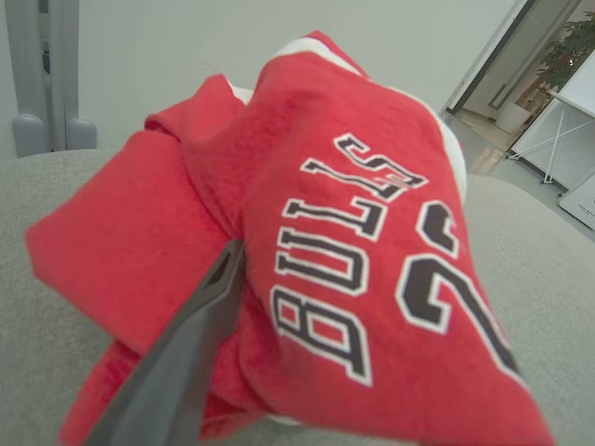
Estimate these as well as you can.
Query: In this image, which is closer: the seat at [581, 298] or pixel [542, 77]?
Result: That's the seat at [581, 298].
